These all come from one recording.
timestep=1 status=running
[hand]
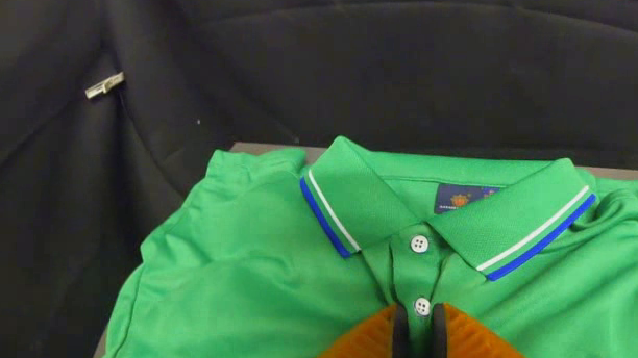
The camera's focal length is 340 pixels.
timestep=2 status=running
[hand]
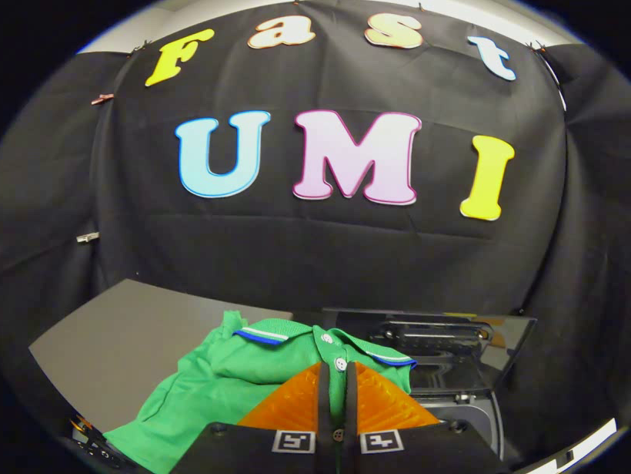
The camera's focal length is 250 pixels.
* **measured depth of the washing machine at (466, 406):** 30 cm.
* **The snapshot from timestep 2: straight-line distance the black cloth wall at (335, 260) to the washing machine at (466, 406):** 59 cm.
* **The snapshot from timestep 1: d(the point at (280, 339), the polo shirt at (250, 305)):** 3 cm.
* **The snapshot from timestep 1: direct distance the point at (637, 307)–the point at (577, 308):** 3 cm.
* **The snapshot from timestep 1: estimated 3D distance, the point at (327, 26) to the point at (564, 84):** 49 cm.
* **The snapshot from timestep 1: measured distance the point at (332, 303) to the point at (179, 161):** 94 cm.
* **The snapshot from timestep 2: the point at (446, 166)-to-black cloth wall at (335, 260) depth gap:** 15 cm.
